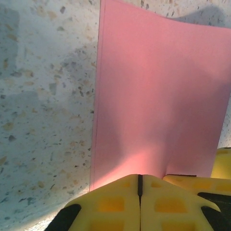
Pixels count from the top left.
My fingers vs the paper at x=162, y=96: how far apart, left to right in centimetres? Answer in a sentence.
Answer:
Measured sideways from the fingers, the position of the paper at x=162, y=96 is 1.2 cm to the right.
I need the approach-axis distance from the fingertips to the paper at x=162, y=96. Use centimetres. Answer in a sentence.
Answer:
Ignoring sideways offset, the paper at x=162, y=96 is ahead of the fingertips along the gripper's pointing direction by 2.8 cm.
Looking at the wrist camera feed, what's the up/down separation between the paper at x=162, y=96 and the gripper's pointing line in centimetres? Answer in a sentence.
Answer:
In the tool frame, the up-or-down offset from the tool line to the paper at x=162, y=96 is 3.6 cm up.
